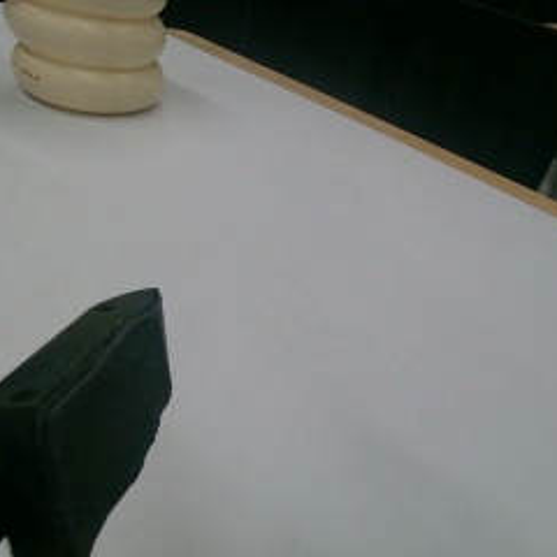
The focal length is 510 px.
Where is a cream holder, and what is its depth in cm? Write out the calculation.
Position in the image: (87, 52)
Endpoints: (12, 56), (156, 56)
Span in the image = 156 − 12 = 144 px
Actual span ≈ 9.5 cm
Depth = focal length × actual span / span in the image = 510 × 9.5 / 144 = 33.6 cm
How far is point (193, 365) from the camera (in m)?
0.197
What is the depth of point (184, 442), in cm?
16.9
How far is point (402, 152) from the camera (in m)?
0.453
